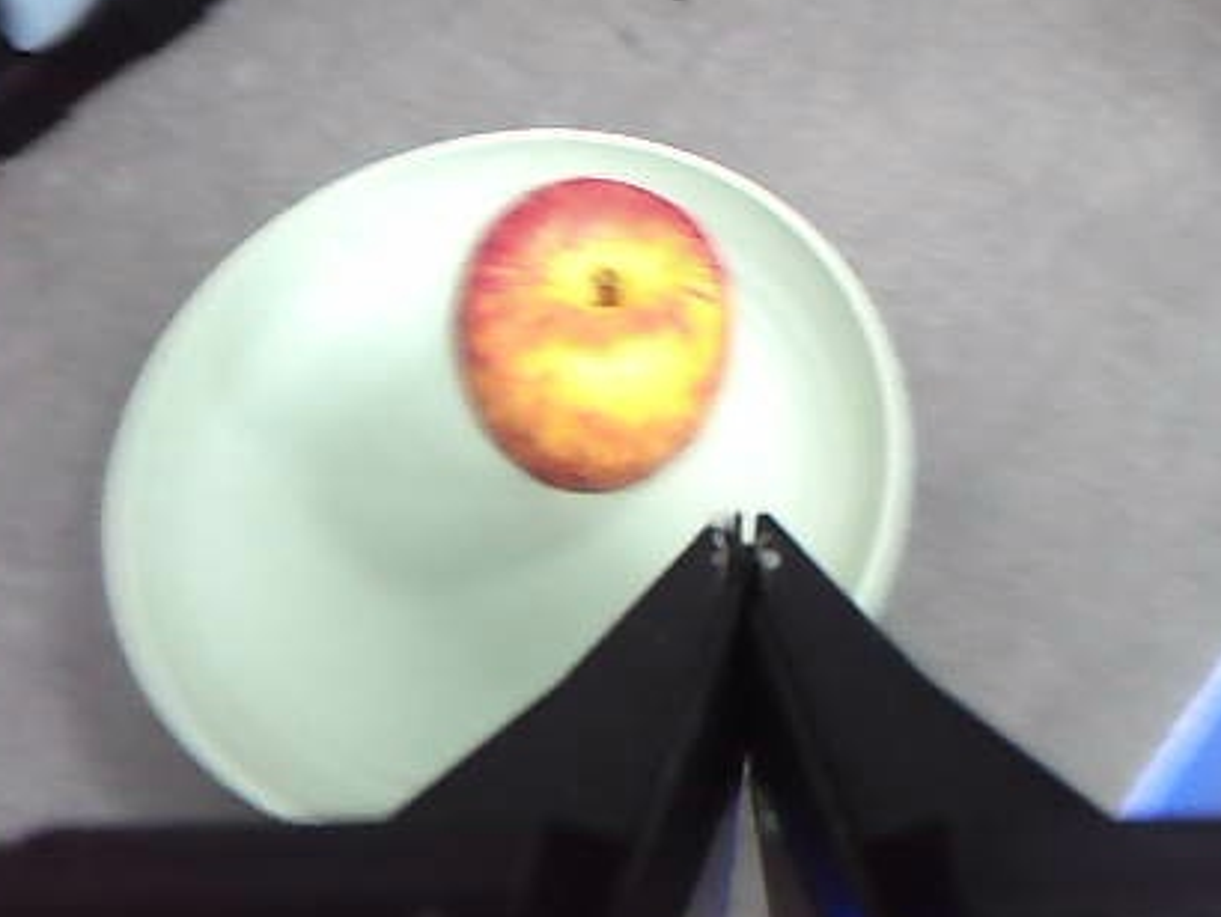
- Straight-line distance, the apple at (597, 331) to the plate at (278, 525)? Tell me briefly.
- Roughly 11.2 cm.
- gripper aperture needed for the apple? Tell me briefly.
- I'd estimate 6.7 cm.
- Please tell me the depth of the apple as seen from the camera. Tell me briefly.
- About 31.2 cm.
